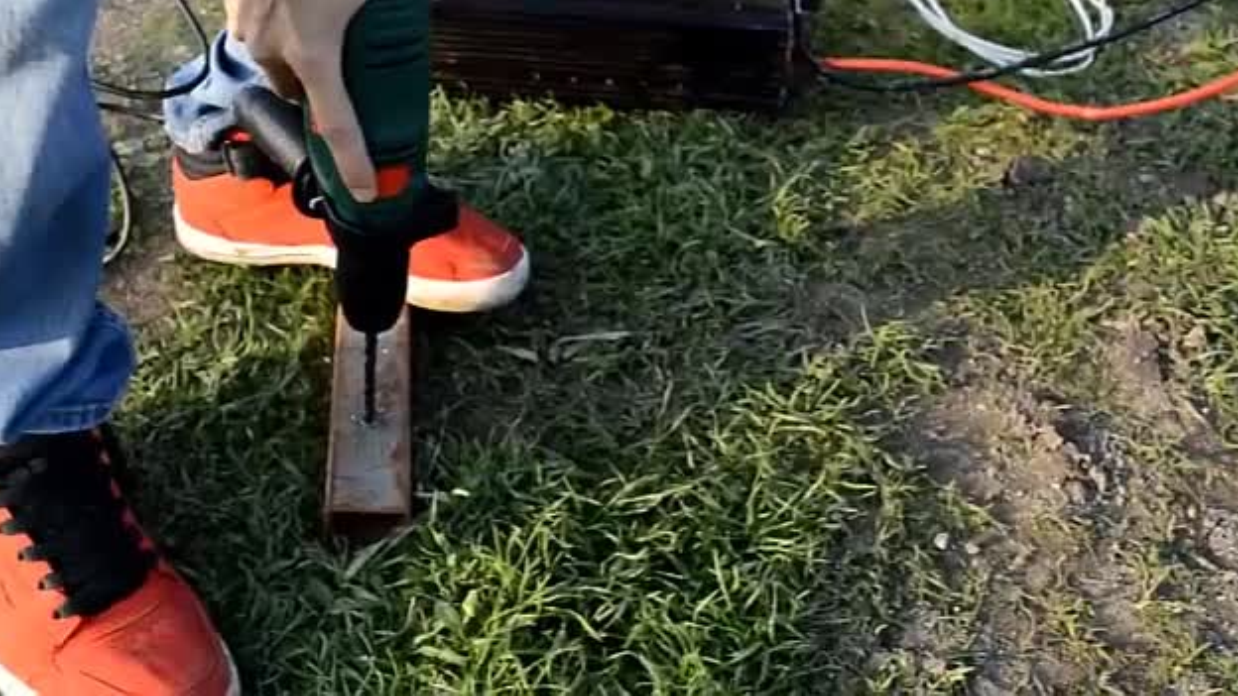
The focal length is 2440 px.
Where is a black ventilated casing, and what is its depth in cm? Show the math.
Position in the image: (623, 12)
Edges: (437, 4), (806, 24)
Size in the image = √((806 − 437)² + (24 − 4)²) = 370 px
Actual size ≈ 31.8 cm
Depth = focal length × actual size / size in the image = 2440 × 31.8 / 370 = 209.7 cm
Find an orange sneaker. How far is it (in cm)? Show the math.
Position in the image: (282, 234)
Edges: (175, 187), (524, 282)
Size in the image = √((524 − 175)² + (282 − 187)²) = 362 px
Actual size ≈ 28.6 cm
Depth = focal length × actual size / size in the image = 2440 × 28.6 / 362 = 192.8 cm
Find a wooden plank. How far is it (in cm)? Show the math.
Position in the image: (370, 443)
Edges: (364, 538), (401, 314)
Size in the image = √((401 − 364)² + (538 − 314)²) = 227 px
Actual size ≈ 16.5 cm
Depth = focal length × actual size / size in the image = 2440 × 16.5 / 227 = 177.4 cm
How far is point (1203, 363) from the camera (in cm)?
190.3
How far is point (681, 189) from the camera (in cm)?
204.3
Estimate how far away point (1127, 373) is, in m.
1.90
